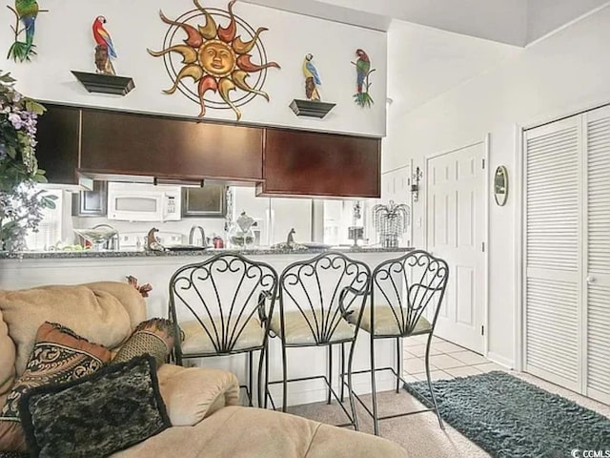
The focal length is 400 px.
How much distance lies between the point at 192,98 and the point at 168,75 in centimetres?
21

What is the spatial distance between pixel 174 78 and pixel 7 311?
1.72m

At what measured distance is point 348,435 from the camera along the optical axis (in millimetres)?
1481

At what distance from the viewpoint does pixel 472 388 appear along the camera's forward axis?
298 cm

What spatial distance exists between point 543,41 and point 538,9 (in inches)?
10.5

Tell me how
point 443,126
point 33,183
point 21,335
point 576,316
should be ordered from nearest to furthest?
1. point 21,335
2. point 33,183
3. point 576,316
4. point 443,126

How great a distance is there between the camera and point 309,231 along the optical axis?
13.4ft

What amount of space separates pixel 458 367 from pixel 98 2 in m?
3.86

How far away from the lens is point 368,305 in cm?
289

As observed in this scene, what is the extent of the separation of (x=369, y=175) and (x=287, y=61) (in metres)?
1.04

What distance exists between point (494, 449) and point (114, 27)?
3.34 m

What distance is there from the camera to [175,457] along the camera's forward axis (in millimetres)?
1356

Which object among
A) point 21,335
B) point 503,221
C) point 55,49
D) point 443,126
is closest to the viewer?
point 21,335

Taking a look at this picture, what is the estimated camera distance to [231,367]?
266cm

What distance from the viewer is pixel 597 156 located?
112 inches

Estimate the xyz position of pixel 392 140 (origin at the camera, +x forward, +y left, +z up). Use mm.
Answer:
(5562, -1202, 1215)

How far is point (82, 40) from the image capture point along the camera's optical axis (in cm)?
251

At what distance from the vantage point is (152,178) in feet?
8.93

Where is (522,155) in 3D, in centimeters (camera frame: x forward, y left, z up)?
(345, -186, 63)

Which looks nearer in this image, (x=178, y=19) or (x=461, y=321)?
(x=178, y=19)

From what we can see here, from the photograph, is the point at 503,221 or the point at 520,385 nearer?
the point at 520,385

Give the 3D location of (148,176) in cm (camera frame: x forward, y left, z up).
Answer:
(266, 103, 35)

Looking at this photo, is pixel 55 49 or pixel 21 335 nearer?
pixel 21 335
